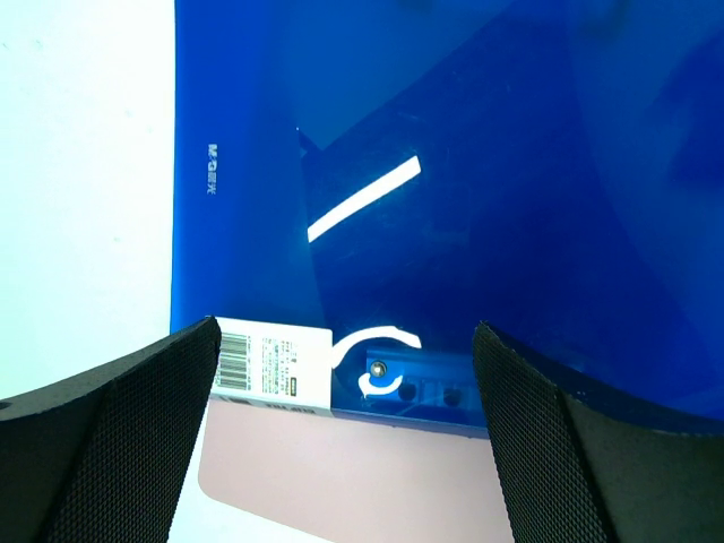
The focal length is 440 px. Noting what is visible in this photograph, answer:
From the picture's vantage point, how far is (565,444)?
0.081 m

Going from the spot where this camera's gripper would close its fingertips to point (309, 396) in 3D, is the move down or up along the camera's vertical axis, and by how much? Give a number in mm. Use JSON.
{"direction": "down", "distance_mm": 45}

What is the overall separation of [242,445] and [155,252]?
0.121 meters

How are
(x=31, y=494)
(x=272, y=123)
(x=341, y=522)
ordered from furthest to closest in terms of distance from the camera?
(x=341, y=522)
(x=272, y=123)
(x=31, y=494)

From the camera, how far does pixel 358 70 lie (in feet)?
0.674

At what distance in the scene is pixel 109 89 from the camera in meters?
0.239

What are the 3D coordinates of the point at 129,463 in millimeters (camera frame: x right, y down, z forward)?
(-49, 40, 93)

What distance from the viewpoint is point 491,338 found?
12.7 centimetres

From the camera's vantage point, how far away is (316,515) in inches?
9.98

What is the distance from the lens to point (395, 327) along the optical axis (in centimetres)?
21.7

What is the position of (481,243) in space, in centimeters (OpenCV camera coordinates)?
(5.6, -1.4, 20.5)

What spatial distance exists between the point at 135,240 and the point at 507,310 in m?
0.204

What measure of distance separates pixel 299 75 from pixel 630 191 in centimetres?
15.9

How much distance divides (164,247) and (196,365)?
0.139 meters

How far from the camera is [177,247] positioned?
23.8cm

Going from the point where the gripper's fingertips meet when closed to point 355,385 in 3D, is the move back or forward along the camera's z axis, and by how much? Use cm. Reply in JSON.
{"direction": "forward", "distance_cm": 7.5}

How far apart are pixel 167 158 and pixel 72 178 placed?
6.4 cm

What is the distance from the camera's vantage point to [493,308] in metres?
0.207

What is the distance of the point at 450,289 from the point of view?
210mm

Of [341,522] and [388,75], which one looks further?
[341,522]

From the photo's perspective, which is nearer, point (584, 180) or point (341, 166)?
point (584, 180)

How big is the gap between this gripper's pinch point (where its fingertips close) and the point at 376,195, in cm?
8.4

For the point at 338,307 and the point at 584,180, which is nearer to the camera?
the point at 584,180

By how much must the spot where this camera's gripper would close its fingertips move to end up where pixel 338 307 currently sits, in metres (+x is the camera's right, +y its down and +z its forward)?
(-0.005, -0.001, 0.073)

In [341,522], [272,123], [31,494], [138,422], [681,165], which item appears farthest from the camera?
[341,522]

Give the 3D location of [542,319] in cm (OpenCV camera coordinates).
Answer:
(8.4, 2.1, 20.4)
